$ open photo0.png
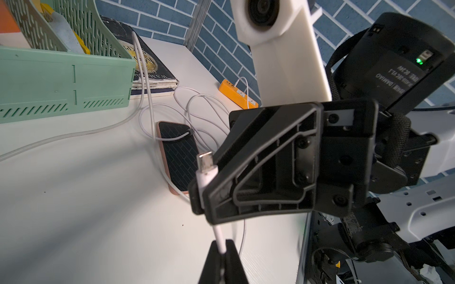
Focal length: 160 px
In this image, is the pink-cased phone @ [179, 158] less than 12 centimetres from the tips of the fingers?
No
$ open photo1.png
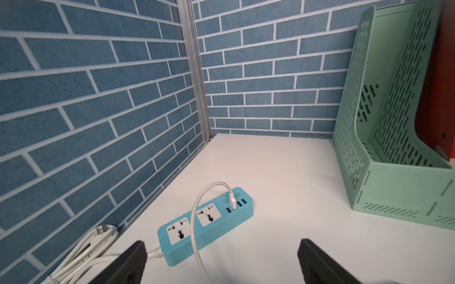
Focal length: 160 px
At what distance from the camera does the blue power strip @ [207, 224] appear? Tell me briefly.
Looks like 24.0 centimetres.
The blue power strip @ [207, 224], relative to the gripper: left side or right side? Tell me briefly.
Left, no doubt.
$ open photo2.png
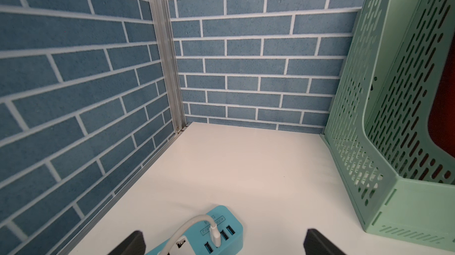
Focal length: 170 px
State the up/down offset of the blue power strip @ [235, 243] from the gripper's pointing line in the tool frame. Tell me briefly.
10.5 centimetres down relative to the gripper axis.
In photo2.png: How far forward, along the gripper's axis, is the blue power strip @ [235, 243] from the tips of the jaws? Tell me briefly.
That'd be 5.8 centimetres.
